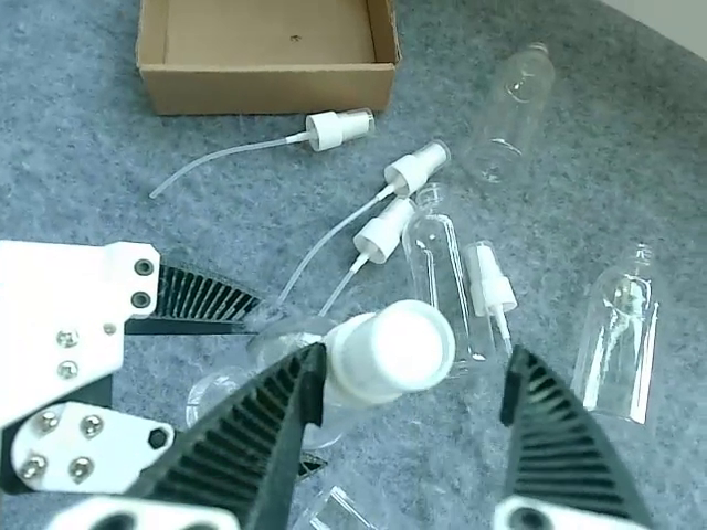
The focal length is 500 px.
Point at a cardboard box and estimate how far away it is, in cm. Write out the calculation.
Location: (266, 87)
Edges: (136, 57), (400, 57)
Size in pixels = 400 − 136 = 264 px
True size ≈ 15.5 cm
Depth = focal length × true size / size in pixels = 500 × 15.5 / 264 = 29.4 cm
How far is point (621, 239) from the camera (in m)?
0.321
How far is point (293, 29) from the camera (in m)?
0.360
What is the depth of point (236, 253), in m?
0.288
